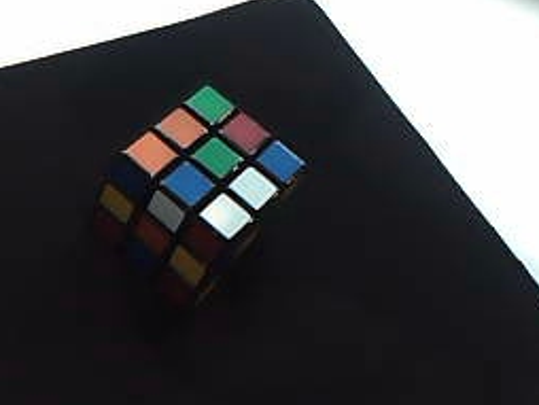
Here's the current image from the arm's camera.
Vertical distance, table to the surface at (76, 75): 0 mm.
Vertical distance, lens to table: 363 mm.
